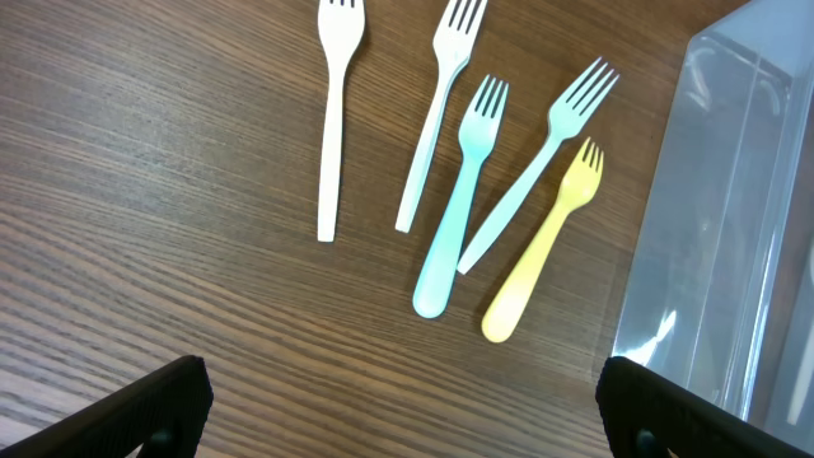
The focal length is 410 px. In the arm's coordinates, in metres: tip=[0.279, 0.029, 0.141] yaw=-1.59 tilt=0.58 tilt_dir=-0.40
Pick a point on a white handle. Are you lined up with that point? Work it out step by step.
White handle: at (422, 159)
Going straight down, the gripper lands at: (341, 305)
Gap right in the picture ≈ 0.048 m
Gap up in the picture ≈ 0.092 m
Picture right, in the arm's axes = (cos(yaw), sin(yaw)) = (cos(-1.59), sin(-1.59)) = (-0.019, -1.000)
Picture up, in the arm's axes = (-sin(yaw), cos(yaw)) = (1.000, -0.019)
Move = gap right * picture right + gap up * picture up = 0.048 * (-0.019, -1.000) + 0.092 * (1.000, -0.019) = (0.091, -0.050) m
Goal = tip + move = (0.279, 0.029) + (0.091, -0.050) = (0.370, -0.021) m
Distance to move = sqrt(0.091^2 + (-0.050)^2) = 0.104 m
Lined up (within 0.02 m)? 0.104 >= 0.02, so no
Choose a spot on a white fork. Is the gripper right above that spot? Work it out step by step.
White fork: at (344, 40)
Going straight down, the gripper lands at: (341, 305)
Gap right in the picture ≈ -0.004 m
Gap up in the picture ≈ 0.159 m
Picture right, in the arm's axes = (cos(yaw), sin(yaw)) = (cos(-1.59), sin(-1.59)) = (-0.019, -1.000)
Picture up, in the arm's axes = (-sin(yaw), cos(yaw)) = (1.000, -0.019)
Move = gap right * picture right + gap up * picture up = -0.004 * (-0.019, -1.000) + 0.159 * (1.000, -0.019) = (0.159, 0.001) m
Goal = tip + move = (0.279, 0.029) + (0.159, 0.001) = (0.438, 0.030) m
Distance to move = sqrt(0.159^2 + 0.001^2) = 0.159 m
Lined up (within 0.02 m)? 0.159 >= 0.02, so no
